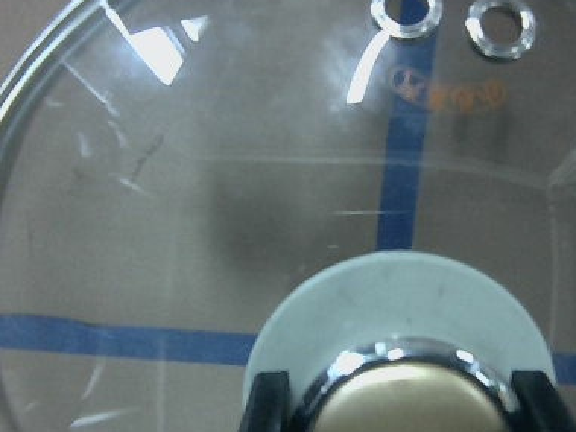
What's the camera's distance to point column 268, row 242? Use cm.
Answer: 19.9 centimeters.
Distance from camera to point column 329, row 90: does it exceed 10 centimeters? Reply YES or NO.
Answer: YES.
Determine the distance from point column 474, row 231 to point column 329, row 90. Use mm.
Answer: 56 millimeters.
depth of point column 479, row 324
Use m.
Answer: 0.148 meters.
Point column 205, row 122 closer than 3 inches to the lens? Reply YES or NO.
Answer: NO.
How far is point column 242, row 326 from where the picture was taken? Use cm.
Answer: 20.5 centimeters.
